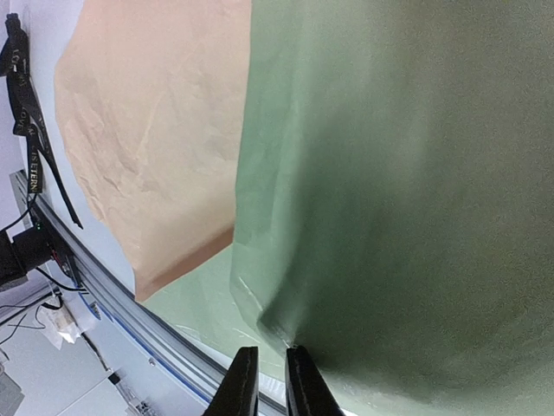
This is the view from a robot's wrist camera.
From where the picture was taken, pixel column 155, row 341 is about 28.1cm away.
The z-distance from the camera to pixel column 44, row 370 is 92.7cm.
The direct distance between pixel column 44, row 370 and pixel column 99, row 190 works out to 133.7cm.
